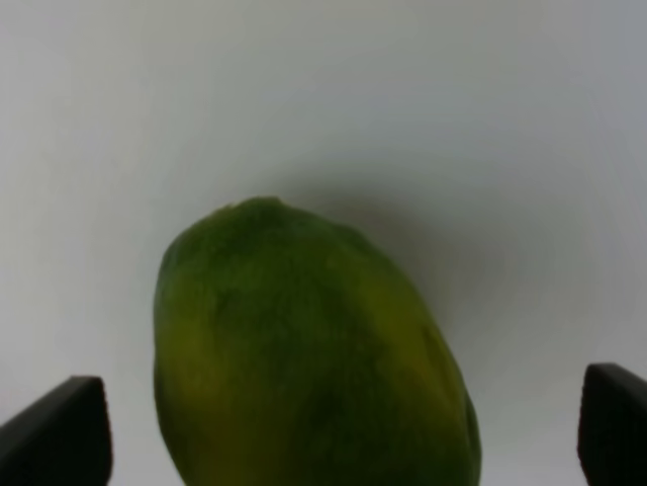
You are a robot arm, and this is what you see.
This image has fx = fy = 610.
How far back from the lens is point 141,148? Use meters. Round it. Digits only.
0.16
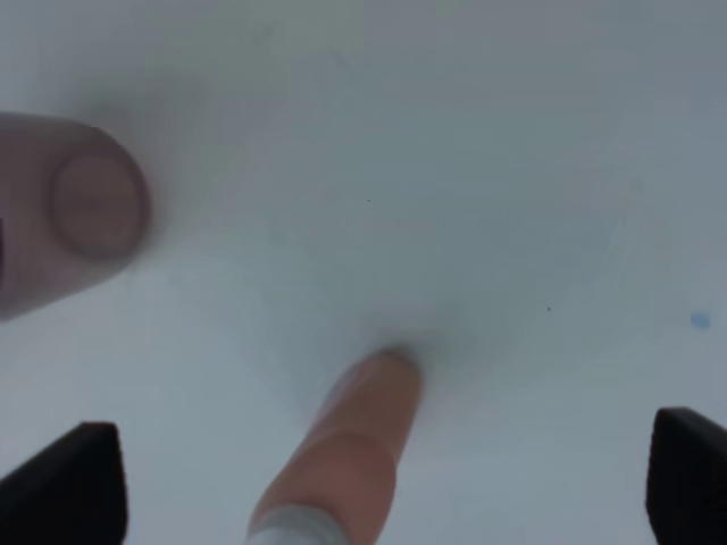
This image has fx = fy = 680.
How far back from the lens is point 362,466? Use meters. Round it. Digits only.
0.20
